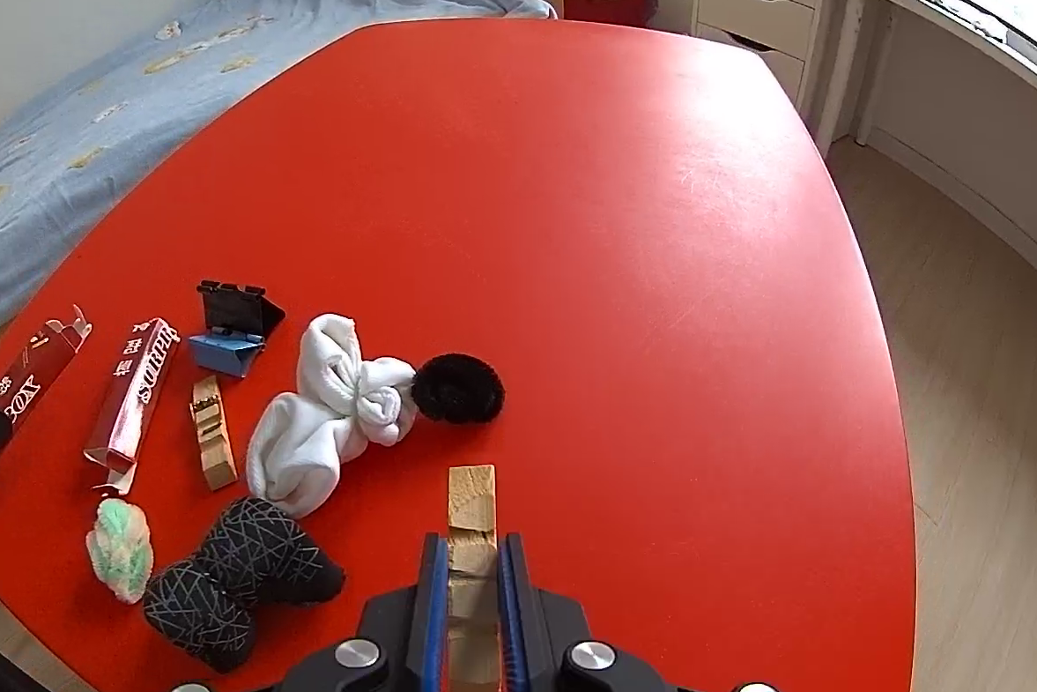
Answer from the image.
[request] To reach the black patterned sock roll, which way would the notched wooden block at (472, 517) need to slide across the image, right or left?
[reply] left
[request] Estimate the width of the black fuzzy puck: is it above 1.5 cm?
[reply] yes
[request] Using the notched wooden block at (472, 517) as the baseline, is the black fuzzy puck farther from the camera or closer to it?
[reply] farther
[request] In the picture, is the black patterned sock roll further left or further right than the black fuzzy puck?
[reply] left
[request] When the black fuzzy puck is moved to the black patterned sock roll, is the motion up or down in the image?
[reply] down
